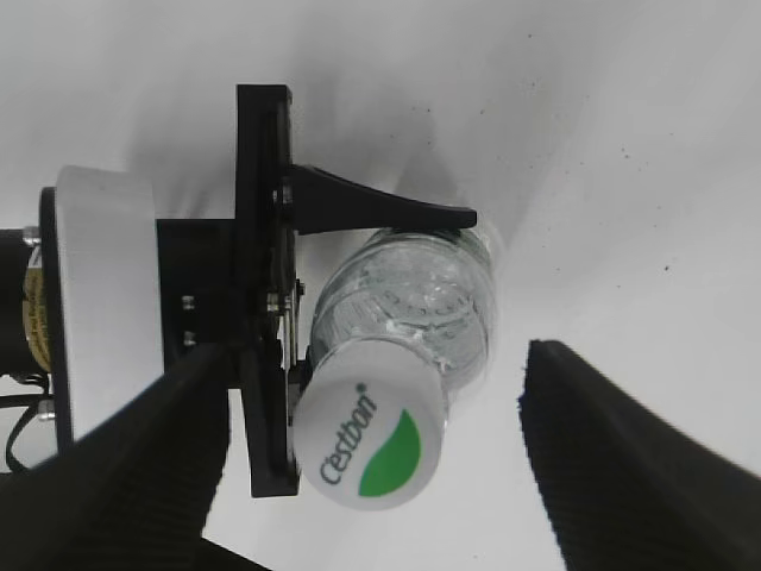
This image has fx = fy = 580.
From the hand's current position, the bottle located at (410,296) is to the right.
Measured along the approach axis, the fingertips are short of the bottle located at (410,296) by 2.1 inches.
The up/down offset of the cap located at (371,441) from the tool axis, in the end effector's frame, is 0.3 inches down.
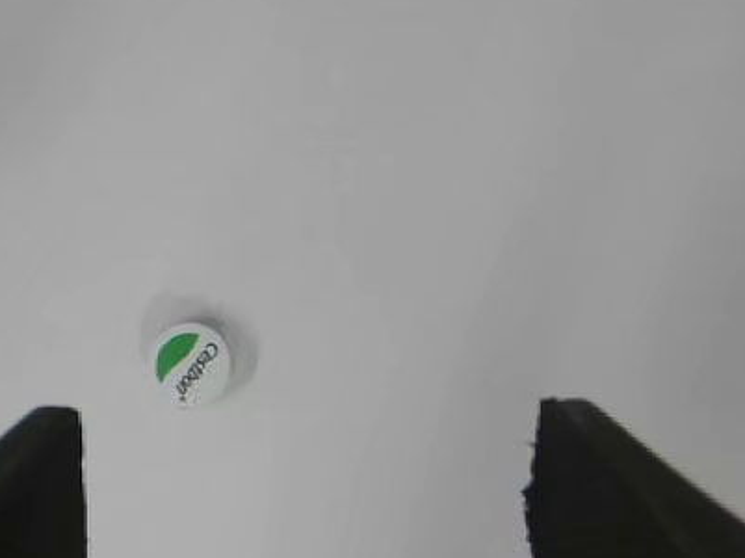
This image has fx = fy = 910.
From the hand's current position, the cap located at (192,365) is to the left.
Measured along the approach axis, the fingertips are short of the cap located at (192,365) by 7.4 inches.
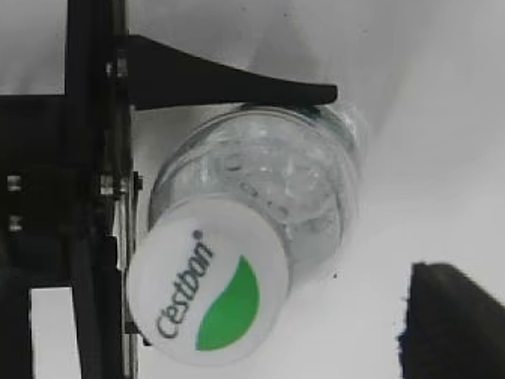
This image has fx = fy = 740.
Measured along the approach axis, the fingertips are short of the cap located at (197,286) by 0.8 inches.
